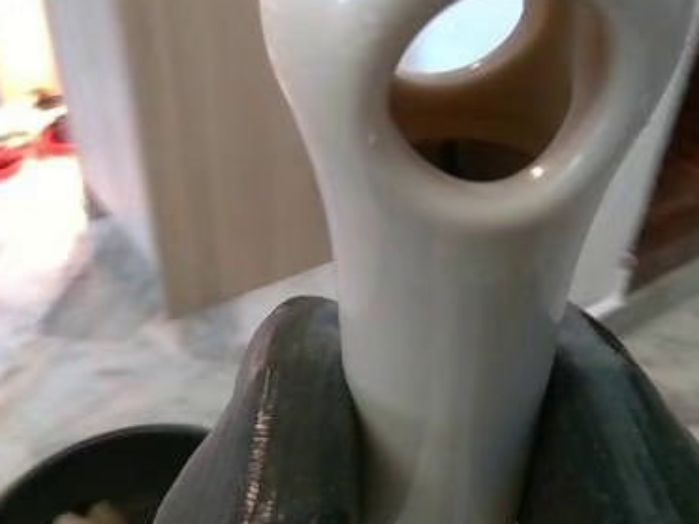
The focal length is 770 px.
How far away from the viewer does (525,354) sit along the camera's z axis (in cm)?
6.7

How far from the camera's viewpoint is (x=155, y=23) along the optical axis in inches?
40.51

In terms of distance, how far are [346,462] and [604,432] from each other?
0.076ft

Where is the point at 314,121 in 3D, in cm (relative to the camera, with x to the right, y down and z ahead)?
(-0.3, -1.1, 6.1)

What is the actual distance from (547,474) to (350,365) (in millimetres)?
22

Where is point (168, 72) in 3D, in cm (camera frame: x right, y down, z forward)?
(-24.7, -25.9, 107.3)

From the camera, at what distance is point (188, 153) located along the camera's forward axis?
1.157m

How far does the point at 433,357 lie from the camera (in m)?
0.066

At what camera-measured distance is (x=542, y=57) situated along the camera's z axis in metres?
0.063

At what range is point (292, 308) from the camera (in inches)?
4.10

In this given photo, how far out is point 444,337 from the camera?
0.212 ft

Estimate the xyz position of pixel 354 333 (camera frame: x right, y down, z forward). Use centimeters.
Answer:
(0.1, 0.7, 7.2)

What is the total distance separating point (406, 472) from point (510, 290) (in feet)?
0.082

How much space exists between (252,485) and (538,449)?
0.100ft

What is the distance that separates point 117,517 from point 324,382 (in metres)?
0.793

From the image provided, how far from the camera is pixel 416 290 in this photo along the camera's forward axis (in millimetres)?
63

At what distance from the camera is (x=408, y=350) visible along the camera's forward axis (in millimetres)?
67

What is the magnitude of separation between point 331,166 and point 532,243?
1.7 cm
